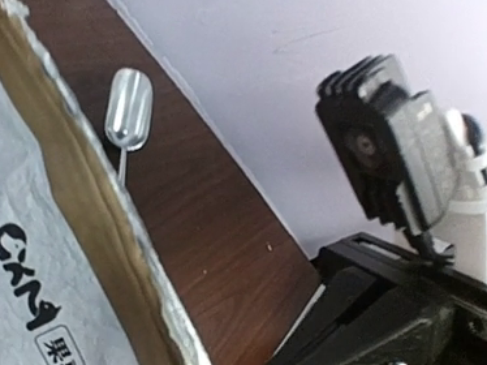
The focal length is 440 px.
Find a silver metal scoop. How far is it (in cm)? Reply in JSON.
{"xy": [126, 115], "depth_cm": 53.3}
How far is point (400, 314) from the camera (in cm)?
12.9
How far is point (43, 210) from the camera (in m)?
0.142
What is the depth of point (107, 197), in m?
0.126
